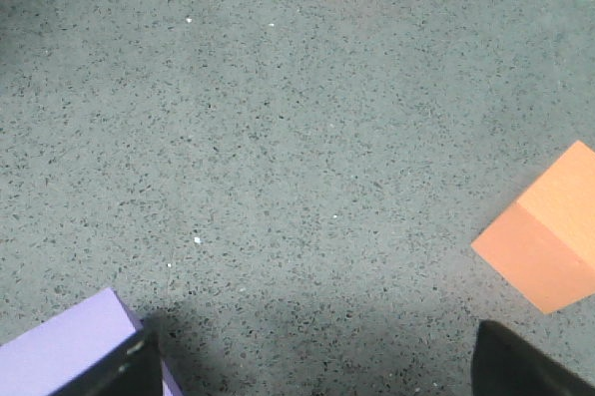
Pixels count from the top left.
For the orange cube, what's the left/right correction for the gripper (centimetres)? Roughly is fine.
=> right: 12 centimeters
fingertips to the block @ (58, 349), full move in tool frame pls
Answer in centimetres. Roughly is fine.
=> left: 11 centimeters, down: 4 centimeters and forward: 7 centimeters
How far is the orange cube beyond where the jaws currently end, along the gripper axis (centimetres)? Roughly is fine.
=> roughly 13 centimeters
